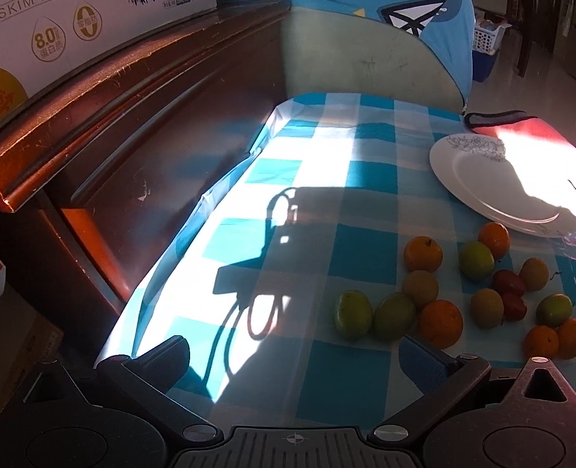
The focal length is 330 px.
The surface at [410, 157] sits 37.0 centimeters from the camera.
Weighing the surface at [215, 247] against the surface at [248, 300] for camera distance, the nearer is the surface at [248, 300].
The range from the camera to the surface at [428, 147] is 39.2 centimeters.
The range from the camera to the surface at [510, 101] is 131.5 centimeters.
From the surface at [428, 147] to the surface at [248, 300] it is 30.8 centimeters.
